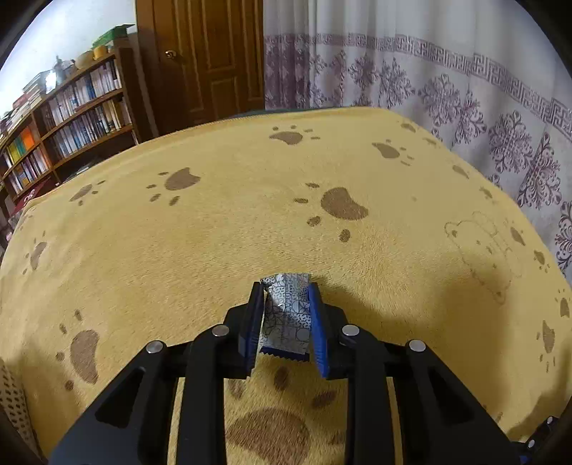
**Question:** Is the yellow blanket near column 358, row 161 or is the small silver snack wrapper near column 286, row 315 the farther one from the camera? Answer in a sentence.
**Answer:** Seen from the camera, of the yellow blanket near column 358, row 161 and the small silver snack wrapper near column 286, row 315 the further one is the yellow blanket.

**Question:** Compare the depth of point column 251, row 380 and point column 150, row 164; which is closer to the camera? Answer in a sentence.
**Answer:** In the comparison between point column 251, row 380 and point column 150, row 164, the closer to the camera is point column 251, row 380.

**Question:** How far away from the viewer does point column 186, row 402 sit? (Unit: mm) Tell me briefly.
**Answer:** Point column 186, row 402 is at a depth of 41 millimetres.

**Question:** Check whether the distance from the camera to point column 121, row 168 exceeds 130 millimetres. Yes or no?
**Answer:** Yes

